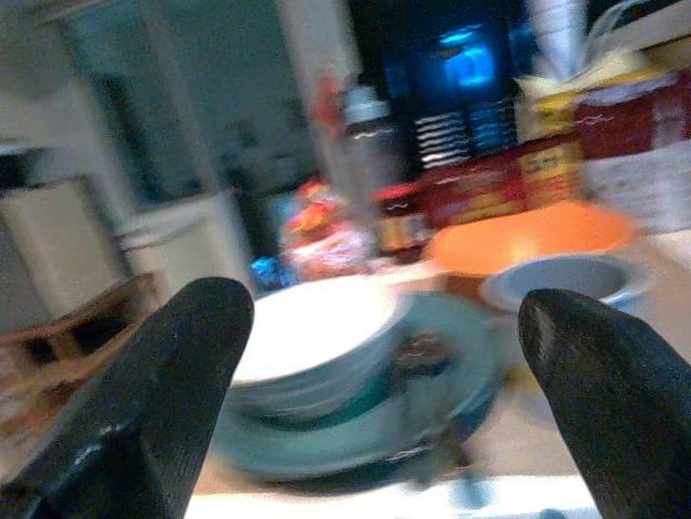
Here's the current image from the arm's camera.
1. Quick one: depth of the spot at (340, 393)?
11.3 inches
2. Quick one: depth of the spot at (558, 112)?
22.6 inches
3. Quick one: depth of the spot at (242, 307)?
3.8 inches
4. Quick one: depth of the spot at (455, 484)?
9.4 inches
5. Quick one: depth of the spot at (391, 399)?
11.2 inches
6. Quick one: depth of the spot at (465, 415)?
10.6 inches
